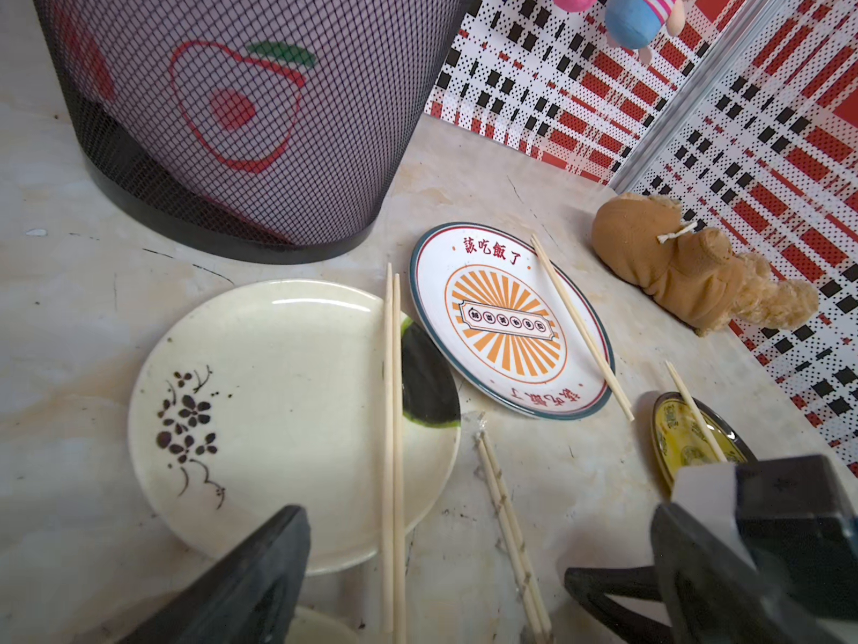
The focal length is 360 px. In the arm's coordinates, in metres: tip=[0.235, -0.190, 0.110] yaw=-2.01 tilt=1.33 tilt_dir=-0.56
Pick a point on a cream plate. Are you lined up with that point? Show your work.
Cream plate: pixel (256, 405)
Where the gripper would land if lowered straight down: (384, 596)
Gap right in the picture ≈ -0.074 m
Gap up in the picture ≈ 0.069 m
Picture right, in the arm's axes = (cos(yaw), sin(yaw)) = (cos(-2.01), sin(-2.01)) = (-0.425, -0.905)
Picture up, in the arm's axes = (-sin(yaw), cos(yaw)) = (0.905, -0.425)
Move = gap right × picture right + gap up × picture up = -0.074 × (-0.425, -0.905) + 0.069 × (0.905, -0.425) = (0.094, 0.038) m
Target = tip + move = (0.235, -0.190) + (0.094, 0.038) = (0.329, -0.152) m
Length of the move = √(0.094² + 0.038²) = 0.101 m
Lined up (within 0.02 m)? 0.101 ≥ 0.02, so no
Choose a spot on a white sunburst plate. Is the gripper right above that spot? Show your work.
White sunburst plate: pixel (488, 302)
Where the gripper would land if lowered straight down: (384, 596)
Gap right in the picture ≈ 0.059 m
Gap up in the picture ≈ 0.213 m
Picture right, in the arm's axes = (cos(yaw), sin(yaw)) = (cos(-2.01), sin(-2.01)) = (-0.425, -0.905)
Picture up, in the arm's axes = (-sin(yaw), cos(yaw)) = (0.905, -0.425)
Move = gap right × picture right + gap up × picture up = 0.059 × (-0.425, -0.905) + 0.213 × (0.905, -0.425) = (0.168, -0.144) m
Target = tip + move = (0.235, -0.190) + (0.168, -0.144) = (0.403, -0.334) m
Length of the move = √(0.168² + (-0.144)²) = 0.221 m
Lined up (within 0.02 m)? 0.221 ≥ 0.02, so no
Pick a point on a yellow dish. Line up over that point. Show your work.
Yellow dish: pixel (678, 439)
Where the gripper would land if lowered straight down: (384, 596)
Gap right in the picture ≈ 0.261 m
Gap up in the picture ≈ 0.143 m
Picture right, in the arm's axes = (cos(yaw), sin(yaw)) = (cos(-2.01), sin(-2.01)) = (-0.425, -0.905)
Picture up, in the arm's axes = (-sin(yaw), cos(yaw)) = (0.905, -0.425)
Move = gap right × picture right + gap up × picture up = 0.261 × (-0.425, -0.905) + 0.143 × (0.905, -0.425) = (0.018, -0.297) m
Target = tip + move = (0.235, -0.190) + (0.018, -0.297) = (0.253, -0.487) m
Length of the move = √(0.018² + (-0.297)²) = 0.298 m
Lined up already (within 0.02 m)? 0.298 ≥ 0.02, so no
